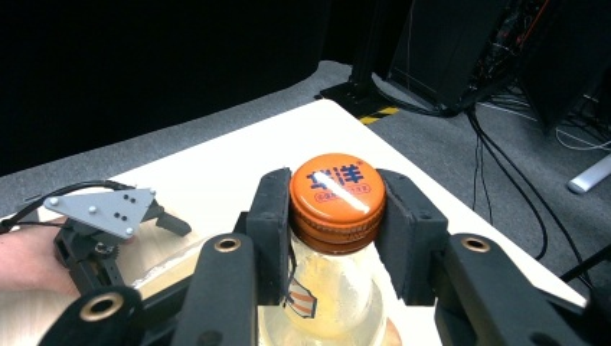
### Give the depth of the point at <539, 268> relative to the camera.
The depth is 413 mm.

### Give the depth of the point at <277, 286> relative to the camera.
The depth is 78 mm.

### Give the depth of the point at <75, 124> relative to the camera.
The depth is 1025 mm.

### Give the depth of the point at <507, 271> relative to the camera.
The depth is 60 mm.

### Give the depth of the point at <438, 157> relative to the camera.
The depth is 1479 mm.

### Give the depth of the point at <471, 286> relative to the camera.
The depth is 57 mm.

